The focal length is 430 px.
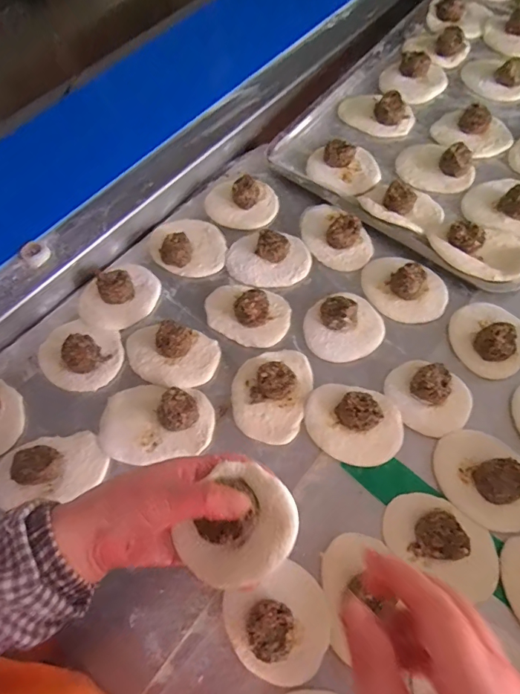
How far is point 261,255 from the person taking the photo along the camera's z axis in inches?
21.45

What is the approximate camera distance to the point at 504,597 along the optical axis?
36.9 cm

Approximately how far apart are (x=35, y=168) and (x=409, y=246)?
55.1cm

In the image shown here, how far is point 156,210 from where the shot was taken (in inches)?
22.95

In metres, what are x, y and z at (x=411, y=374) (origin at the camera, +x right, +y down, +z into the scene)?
(0.162, 0.029, 0.461)

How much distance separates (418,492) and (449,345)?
0.17m

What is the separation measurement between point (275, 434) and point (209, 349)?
12.6cm

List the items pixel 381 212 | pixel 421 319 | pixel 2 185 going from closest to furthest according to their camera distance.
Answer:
pixel 421 319 → pixel 381 212 → pixel 2 185

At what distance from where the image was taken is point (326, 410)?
448 mm

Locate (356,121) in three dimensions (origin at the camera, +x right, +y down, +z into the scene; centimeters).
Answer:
(14.8, -34.7, 66.3)

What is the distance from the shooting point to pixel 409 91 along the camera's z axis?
2.206 ft

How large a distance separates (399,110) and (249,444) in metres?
0.53

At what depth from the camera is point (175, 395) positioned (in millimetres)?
447

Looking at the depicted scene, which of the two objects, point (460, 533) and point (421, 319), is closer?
point (460, 533)

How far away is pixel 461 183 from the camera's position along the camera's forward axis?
58.6 centimetres

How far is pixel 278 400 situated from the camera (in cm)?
45.4

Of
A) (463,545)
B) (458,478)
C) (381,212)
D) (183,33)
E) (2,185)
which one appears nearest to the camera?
(463,545)

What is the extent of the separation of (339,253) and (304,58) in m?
0.40

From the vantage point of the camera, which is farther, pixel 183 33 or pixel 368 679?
pixel 183 33

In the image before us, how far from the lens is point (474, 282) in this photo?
19.97 inches

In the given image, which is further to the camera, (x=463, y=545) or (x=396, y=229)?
(x=396, y=229)

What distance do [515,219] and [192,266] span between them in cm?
41.4

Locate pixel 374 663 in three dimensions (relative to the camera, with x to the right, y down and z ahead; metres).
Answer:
(0.051, 0.142, 0.193)
